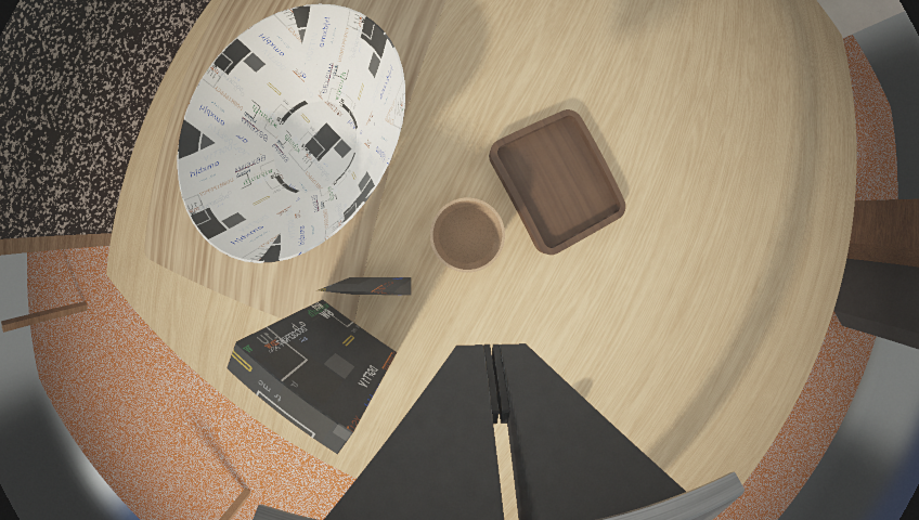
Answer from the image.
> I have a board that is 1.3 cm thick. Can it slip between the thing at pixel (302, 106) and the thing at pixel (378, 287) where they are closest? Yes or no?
yes
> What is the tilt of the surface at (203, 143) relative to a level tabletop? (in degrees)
approx. 55 deg
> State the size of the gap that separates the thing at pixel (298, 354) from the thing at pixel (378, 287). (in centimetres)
approx. 2.1 cm
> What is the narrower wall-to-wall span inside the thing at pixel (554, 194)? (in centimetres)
approx. 8.2 cm
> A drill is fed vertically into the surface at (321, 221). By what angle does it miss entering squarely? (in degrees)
approx. 54 deg
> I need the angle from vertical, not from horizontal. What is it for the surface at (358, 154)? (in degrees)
approx. 40 deg
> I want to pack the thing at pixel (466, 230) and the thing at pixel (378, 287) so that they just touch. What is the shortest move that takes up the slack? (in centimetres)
approx. 3.4 cm
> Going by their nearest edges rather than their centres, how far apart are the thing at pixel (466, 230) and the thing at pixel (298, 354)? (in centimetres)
approx. 9.9 cm
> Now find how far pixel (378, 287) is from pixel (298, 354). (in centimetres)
approx. 7.6 cm
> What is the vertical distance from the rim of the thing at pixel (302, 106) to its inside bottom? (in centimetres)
approx. 8.1 cm
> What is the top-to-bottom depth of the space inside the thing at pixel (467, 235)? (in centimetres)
approx. 3.7 cm
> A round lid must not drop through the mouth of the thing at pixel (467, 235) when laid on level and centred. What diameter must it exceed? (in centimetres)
approx. 5.1 cm
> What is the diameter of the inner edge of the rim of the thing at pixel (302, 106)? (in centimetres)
approx. 21.0 cm
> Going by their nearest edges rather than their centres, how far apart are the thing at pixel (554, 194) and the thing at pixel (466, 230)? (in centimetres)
approx. 2.2 cm
